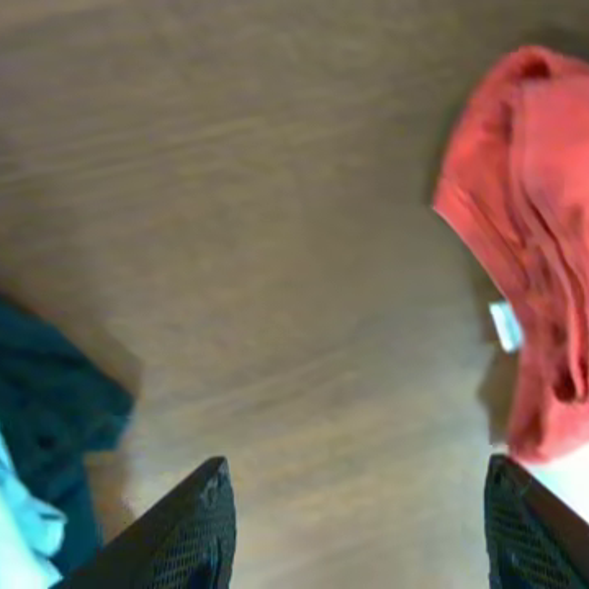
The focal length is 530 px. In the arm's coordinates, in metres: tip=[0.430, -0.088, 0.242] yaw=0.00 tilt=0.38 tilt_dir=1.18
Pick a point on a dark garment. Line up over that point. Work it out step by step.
Dark garment: at (58, 406)
Spot straight below the gripper: (304, 307)
Offset right in the image: about -0.140 m
Offset up in the image: about -0.051 m
Image right, in the arm's axes = (cos(yaw), sin(yaw)) = (cos(0.00), sin(0.00)) = (1.000, 0.000)
Image up, in the arm's axes = (-sin(yaw), cos(yaw)) = (0.000, 1.000)
Move = offset right * image right + offset up * image up = -0.140 * (1.000, 0.000) + (-0.051) * (0.000, 1.000) = (-0.140, -0.051) m
Goal = tip + move = (0.430, -0.088) + (-0.140, -0.051) = (0.290, -0.139) m
Distance to move = sqrt((-0.140)^2 + (-0.051)^2) = 0.149 m
Already lined up (within 0.02 m)? 0.149 >= 0.02, so no
